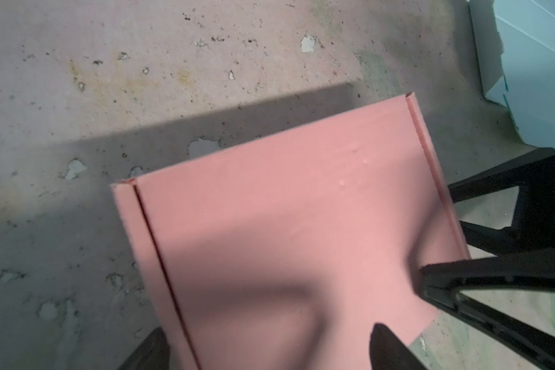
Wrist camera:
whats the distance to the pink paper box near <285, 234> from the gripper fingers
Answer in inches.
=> roughly 1.3 inches
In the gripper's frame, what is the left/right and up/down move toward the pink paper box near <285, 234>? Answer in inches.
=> right: 0.3 inches, then up: 0.8 inches
